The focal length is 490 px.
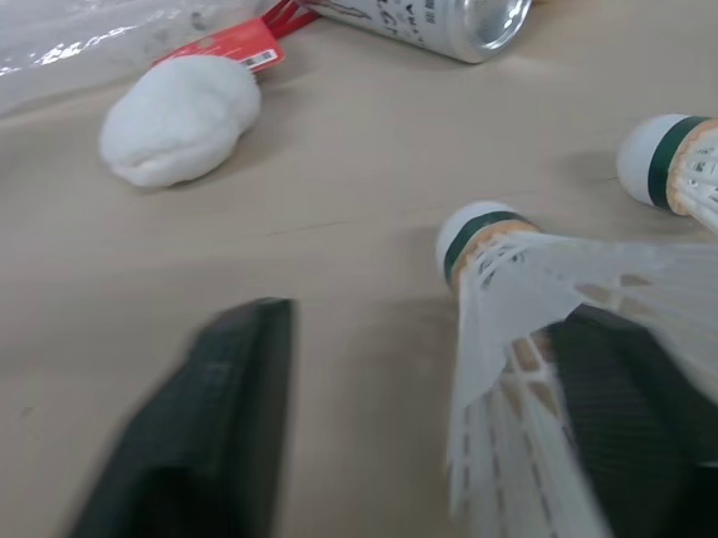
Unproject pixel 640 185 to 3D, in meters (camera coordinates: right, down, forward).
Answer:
(0.080, -0.024, 0.138)

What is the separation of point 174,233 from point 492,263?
0.384 ft

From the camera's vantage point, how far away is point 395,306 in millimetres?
131

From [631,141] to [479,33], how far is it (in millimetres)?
93

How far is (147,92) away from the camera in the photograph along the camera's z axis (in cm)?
18.4

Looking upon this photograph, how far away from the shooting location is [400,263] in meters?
0.142

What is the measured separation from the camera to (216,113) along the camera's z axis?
193 millimetres

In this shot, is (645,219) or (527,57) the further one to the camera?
(527,57)

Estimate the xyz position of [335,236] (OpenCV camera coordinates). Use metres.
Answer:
(-0.008, -0.010, 0.156)

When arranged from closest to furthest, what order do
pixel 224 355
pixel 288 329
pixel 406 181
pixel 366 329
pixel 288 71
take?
pixel 224 355
pixel 288 329
pixel 366 329
pixel 406 181
pixel 288 71

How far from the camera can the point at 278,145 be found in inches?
8.11

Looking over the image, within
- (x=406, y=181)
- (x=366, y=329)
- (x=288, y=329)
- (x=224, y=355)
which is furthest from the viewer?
(x=406, y=181)

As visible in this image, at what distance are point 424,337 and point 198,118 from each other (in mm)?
124

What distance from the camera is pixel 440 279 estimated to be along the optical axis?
0.444 feet

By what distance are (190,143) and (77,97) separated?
0.144m

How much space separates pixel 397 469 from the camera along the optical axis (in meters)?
0.096

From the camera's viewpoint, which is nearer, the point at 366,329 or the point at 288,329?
the point at 288,329

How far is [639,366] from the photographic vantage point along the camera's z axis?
0.224ft

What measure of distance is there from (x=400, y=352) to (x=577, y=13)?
0.205 meters

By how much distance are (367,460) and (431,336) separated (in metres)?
0.036

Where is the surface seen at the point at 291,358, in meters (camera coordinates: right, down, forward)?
(-0.013, 0.018, 0.097)

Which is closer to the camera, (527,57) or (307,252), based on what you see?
(307,252)

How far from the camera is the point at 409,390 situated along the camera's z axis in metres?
0.110
